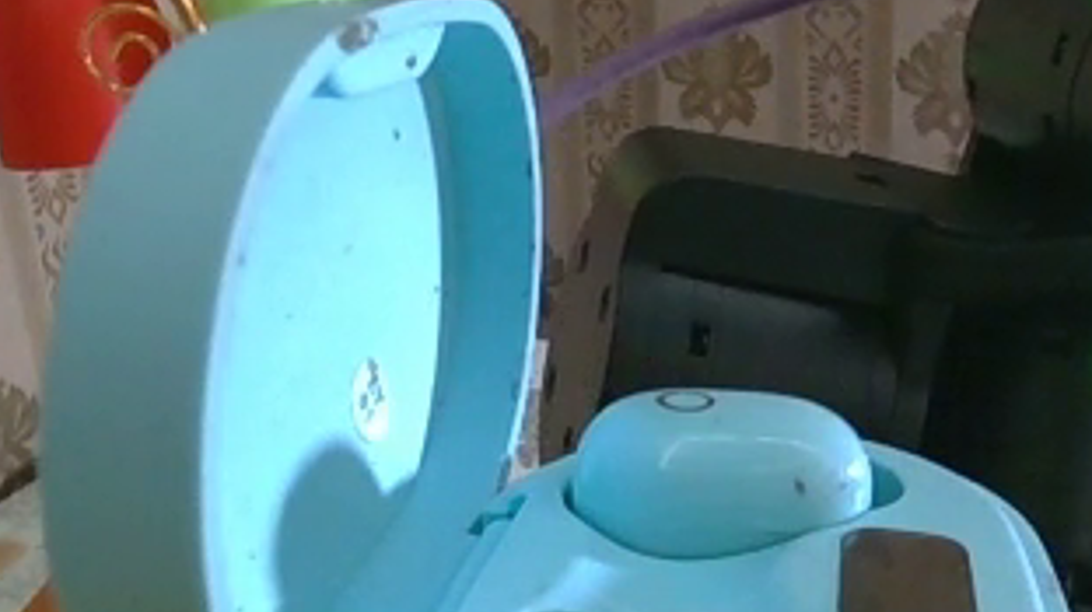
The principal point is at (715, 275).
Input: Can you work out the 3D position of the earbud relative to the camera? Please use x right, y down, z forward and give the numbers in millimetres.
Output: (-2, 13, 91)
